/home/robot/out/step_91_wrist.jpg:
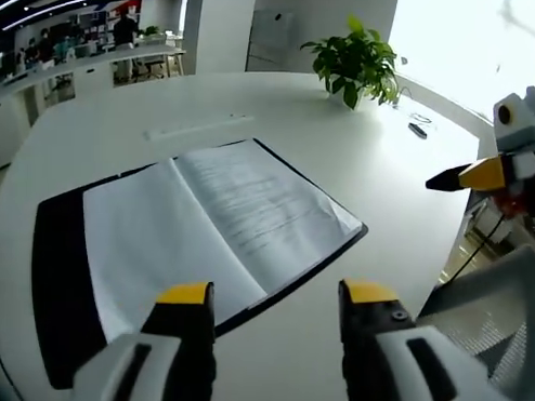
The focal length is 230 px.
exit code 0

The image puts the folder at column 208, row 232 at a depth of 0.29 metres.
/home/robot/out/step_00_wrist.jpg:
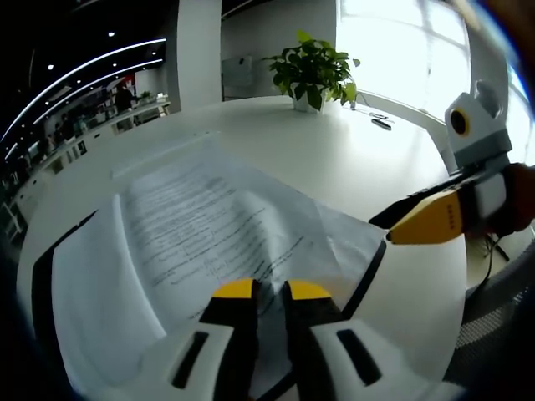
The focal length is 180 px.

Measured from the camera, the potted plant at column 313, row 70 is 0.51 metres away.
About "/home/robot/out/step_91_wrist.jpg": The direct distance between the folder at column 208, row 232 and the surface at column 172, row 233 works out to 0.05 metres.
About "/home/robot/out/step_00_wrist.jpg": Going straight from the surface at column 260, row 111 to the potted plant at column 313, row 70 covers 0.28 metres.
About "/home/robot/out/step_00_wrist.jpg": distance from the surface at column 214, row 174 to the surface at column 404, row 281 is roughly 0.27 metres
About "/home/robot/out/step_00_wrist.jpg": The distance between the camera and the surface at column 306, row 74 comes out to 0.53 metres.
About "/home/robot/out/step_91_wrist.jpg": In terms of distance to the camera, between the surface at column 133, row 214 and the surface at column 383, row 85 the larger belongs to the surface at column 383, row 85.
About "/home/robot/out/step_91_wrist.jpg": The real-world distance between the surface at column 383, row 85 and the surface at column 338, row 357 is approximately 0.91 metres.
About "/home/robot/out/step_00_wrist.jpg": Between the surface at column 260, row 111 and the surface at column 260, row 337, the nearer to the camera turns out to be the surface at column 260, row 337.
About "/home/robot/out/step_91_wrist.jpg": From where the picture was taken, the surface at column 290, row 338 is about 0.21 metres away.
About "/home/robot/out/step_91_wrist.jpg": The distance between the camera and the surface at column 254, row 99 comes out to 0.74 metres.
